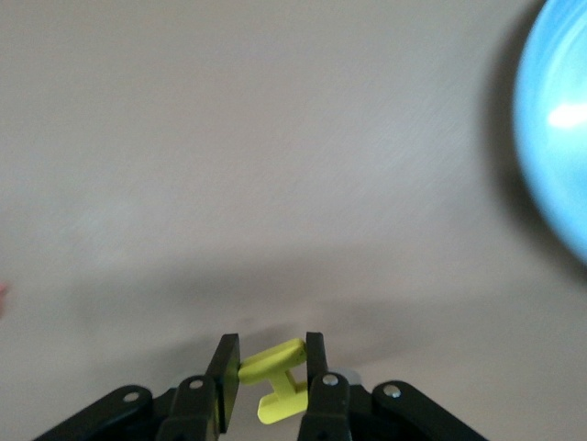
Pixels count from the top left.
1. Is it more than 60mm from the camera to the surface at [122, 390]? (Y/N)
Y
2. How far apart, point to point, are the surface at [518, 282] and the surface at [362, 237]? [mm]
Best guess: 91mm.
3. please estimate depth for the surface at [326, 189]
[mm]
Roughly 209mm.
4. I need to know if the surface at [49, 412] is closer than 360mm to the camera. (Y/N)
Y
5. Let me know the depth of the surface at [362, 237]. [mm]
Its depth is about 207mm.
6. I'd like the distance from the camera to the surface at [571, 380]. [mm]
Around 198mm.
